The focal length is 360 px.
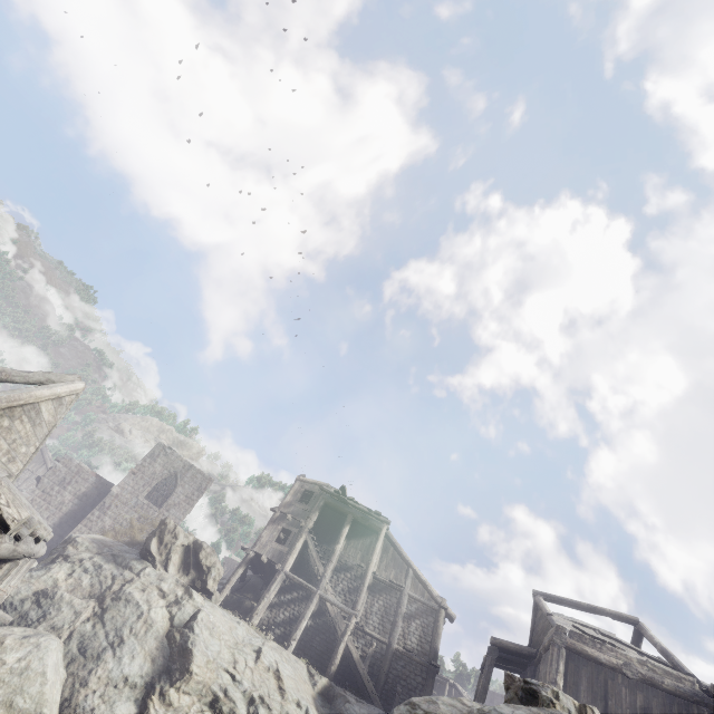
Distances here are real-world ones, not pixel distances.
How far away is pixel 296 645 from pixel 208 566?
784cm

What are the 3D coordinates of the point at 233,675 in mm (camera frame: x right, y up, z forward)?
(-4797, -12393, 13891)

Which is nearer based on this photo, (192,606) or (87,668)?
(87,668)

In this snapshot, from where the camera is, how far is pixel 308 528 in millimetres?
22766

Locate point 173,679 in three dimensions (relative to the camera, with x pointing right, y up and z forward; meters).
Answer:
(-6.49, -11.43, 12.63)

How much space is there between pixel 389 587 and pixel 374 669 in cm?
418

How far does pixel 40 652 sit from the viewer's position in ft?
38.3

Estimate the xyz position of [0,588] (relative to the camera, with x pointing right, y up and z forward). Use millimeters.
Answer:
(-12012, -7802, 12031)

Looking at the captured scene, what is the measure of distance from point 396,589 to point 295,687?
9.54 metres

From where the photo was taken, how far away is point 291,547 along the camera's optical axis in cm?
2192

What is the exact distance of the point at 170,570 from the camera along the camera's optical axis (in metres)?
16.6

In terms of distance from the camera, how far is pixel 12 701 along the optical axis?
10.6 m

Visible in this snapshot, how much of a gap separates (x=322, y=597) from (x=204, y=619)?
7.64m

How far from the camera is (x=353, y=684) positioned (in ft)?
63.5

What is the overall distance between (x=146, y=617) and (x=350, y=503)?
1259cm

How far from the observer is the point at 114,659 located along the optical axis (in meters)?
12.8

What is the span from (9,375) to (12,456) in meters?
2.98

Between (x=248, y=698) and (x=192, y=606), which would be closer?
(x=248, y=698)

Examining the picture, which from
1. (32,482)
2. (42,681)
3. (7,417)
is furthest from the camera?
(32,482)

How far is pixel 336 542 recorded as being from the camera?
22.4 metres

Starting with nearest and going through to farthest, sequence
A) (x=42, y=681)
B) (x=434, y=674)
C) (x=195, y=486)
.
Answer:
(x=42, y=681)
(x=434, y=674)
(x=195, y=486)

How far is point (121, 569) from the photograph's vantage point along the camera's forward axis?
16.4 m

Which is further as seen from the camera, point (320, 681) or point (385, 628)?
point (385, 628)
